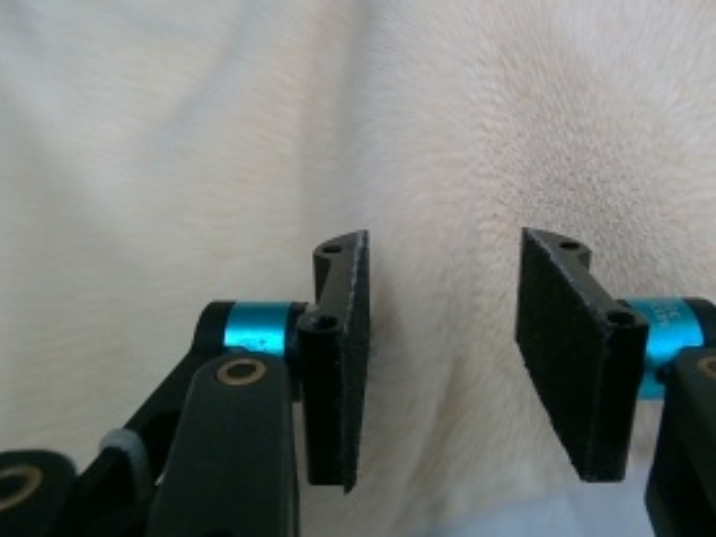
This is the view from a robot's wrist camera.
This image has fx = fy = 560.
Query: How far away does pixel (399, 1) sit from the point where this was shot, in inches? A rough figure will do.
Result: 8 in.
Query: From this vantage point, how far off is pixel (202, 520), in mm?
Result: 49 mm.
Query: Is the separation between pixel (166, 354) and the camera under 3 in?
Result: Nope.
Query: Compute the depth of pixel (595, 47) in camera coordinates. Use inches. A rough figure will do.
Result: 7 in.
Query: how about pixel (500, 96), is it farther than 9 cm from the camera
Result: Yep.
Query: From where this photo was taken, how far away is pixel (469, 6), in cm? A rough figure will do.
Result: 19 cm.
